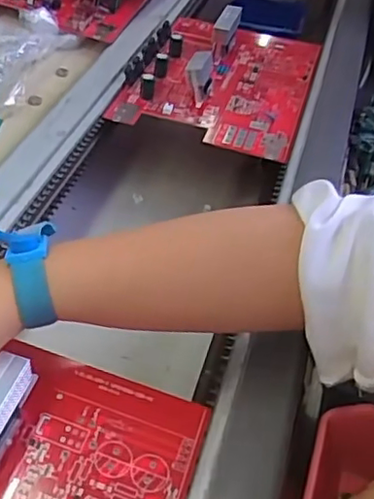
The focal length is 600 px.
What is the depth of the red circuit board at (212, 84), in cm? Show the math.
Endpoints: (127, 64), (301, 115)
Real size ≈ 21.3 cm
Size in the image = √((301 − 127)² + (115 − 64)²) = 181 px
Distance from the camera = focal length × real size ÷ size in the image = 600 × 21.3 ÷ 181 = 70.6 cm
